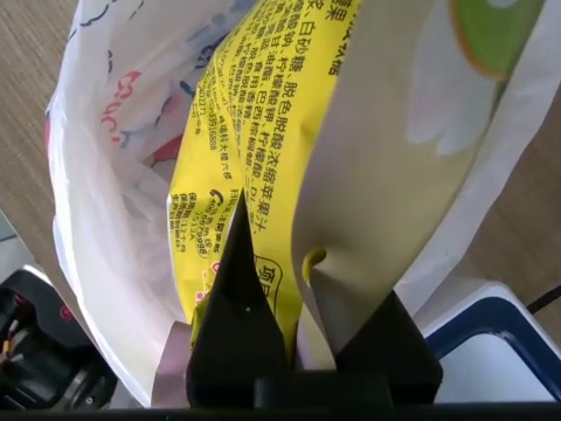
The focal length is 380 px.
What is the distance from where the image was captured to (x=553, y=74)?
16.3 cm

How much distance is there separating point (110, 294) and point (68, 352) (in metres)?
0.701

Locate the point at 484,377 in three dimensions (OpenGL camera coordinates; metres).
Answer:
(0.087, -0.071, -0.169)

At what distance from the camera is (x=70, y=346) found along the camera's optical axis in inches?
27.37

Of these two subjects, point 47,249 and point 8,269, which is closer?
point 47,249

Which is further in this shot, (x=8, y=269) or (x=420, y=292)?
(x=8, y=269)

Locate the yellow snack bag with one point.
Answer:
[264, 164]

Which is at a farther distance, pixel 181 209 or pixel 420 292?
pixel 420 292

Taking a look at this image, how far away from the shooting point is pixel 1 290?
0.707m

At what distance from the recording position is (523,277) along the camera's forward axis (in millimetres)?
242

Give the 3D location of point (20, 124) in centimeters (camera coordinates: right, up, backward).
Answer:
(-17.4, 5.7, -24.0)

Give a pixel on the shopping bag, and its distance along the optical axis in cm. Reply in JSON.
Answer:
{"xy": [95, 235], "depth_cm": 15.8}

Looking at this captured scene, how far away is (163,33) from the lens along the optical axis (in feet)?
0.703

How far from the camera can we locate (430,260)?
0.162 meters

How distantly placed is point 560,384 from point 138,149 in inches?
9.38

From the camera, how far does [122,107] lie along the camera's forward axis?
0.215m

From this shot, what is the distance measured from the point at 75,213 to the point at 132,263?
3.3cm

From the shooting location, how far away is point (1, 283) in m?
0.704

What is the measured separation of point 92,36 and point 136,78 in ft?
0.130
